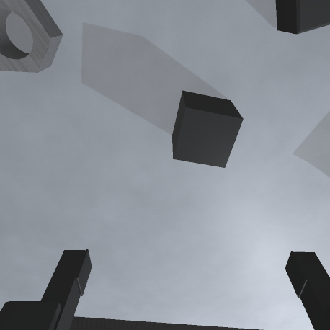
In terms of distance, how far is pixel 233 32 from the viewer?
0.519 ft

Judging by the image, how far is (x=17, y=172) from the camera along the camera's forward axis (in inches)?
8.48

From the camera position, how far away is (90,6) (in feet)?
0.498

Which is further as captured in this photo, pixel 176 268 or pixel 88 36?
pixel 176 268

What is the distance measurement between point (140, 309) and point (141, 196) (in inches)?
7.23

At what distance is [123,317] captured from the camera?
336 millimetres

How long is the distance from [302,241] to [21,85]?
0.290m

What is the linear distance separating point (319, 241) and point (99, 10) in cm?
28.5

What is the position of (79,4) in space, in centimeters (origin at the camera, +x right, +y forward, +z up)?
(-5.1, 15.1, 9.6)

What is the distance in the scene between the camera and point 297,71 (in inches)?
6.68

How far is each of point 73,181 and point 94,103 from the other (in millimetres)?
74

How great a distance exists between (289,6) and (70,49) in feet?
0.433

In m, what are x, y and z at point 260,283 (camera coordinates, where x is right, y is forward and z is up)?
(0.114, 0.298, -0.141)

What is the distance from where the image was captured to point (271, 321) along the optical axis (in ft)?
1.128

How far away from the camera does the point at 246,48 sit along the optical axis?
16.3 cm

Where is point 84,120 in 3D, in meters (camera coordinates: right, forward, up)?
(-0.060, 0.190, 0.033)

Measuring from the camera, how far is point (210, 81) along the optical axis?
0.571 feet

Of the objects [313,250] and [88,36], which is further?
[313,250]

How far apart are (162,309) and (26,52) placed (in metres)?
0.316

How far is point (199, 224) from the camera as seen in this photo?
0.247m
